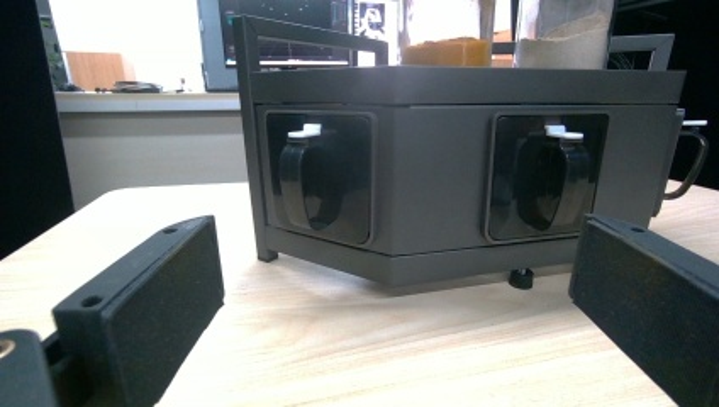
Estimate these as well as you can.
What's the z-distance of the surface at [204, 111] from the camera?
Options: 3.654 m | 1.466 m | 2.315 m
1.466 m
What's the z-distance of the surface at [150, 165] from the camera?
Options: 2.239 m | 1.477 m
1.477 m
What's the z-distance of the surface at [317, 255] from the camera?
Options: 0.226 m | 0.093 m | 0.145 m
0.226 m
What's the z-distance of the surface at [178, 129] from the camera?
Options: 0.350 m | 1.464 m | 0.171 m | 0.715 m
1.464 m
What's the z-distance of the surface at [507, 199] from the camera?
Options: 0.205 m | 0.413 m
0.205 m
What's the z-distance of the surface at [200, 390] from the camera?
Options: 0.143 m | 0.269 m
0.143 m
